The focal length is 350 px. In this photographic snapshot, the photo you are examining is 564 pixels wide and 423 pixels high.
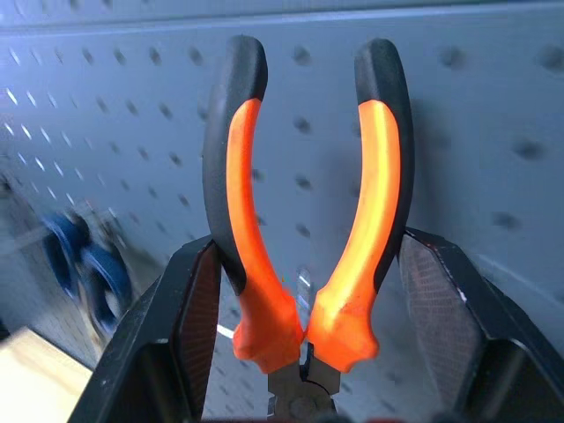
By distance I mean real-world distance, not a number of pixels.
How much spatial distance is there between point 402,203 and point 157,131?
12.8 centimetres

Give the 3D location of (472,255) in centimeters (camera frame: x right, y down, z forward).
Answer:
(6.6, 1.5, 11.8)

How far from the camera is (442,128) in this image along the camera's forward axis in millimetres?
104

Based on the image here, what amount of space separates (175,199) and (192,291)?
4.75 inches

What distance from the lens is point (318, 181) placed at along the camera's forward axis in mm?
134

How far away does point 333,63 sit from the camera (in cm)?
11.2

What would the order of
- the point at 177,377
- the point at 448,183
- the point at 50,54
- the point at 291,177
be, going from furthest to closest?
1. the point at 50,54
2. the point at 291,177
3. the point at 448,183
4. the point at 177,377

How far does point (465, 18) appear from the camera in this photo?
90 millimetres

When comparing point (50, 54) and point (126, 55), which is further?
point (50, 54)

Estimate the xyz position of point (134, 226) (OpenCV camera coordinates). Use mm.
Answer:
(-92, 9, 220)

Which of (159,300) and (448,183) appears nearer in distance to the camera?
(159,300)

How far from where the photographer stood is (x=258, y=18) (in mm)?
118

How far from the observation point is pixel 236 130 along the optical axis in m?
0.08

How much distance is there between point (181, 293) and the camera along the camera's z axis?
0.228 feet

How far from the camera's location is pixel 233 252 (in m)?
0.08

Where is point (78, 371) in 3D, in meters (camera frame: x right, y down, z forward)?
(-0.256, 0.204, 0.438)

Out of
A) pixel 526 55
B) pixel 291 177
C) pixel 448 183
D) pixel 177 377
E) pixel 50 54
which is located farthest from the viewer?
pixel 50 54

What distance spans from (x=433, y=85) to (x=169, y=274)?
8.9 cm

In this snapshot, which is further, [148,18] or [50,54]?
[50,54]

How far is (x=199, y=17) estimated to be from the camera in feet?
0.42

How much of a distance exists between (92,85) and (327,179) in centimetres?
13.5

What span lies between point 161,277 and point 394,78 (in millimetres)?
70

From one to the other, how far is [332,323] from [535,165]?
0.238ft
